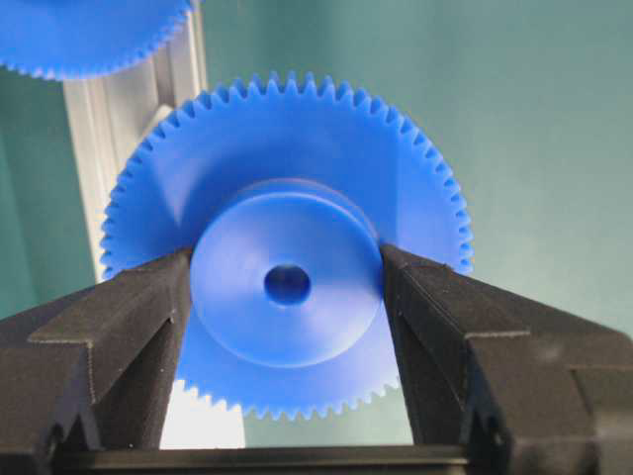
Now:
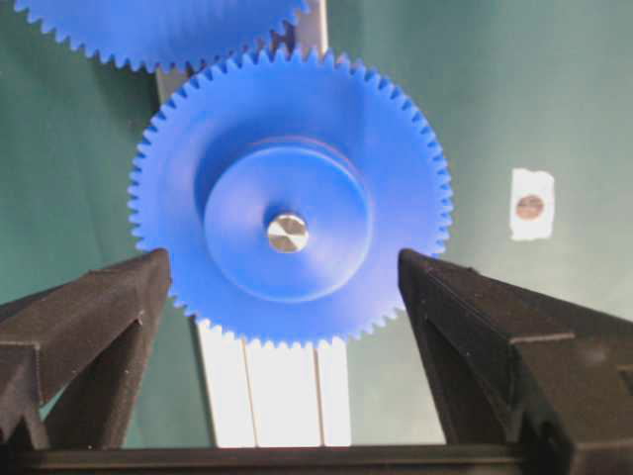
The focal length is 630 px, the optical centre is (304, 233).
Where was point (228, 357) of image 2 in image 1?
hidden
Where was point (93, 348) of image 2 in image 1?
on the gripper
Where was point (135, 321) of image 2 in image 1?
on the gripper
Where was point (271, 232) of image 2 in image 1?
moved
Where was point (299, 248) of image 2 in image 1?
moved
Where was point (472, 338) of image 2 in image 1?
on the gripper
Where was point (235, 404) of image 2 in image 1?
hidden
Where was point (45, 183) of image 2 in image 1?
out of view
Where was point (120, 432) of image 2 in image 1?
on the gripper
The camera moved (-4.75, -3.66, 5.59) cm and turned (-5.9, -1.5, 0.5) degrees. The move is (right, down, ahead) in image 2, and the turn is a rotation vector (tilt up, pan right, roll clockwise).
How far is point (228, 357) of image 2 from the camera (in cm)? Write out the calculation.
Same point in image 1: hidden, so can't triangulate
Depth ≈ 26.3 cm
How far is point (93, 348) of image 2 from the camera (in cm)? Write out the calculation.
Same point in image 1: it moves with the camera, so can't triangulate
Depth ≈ 11.8 cm
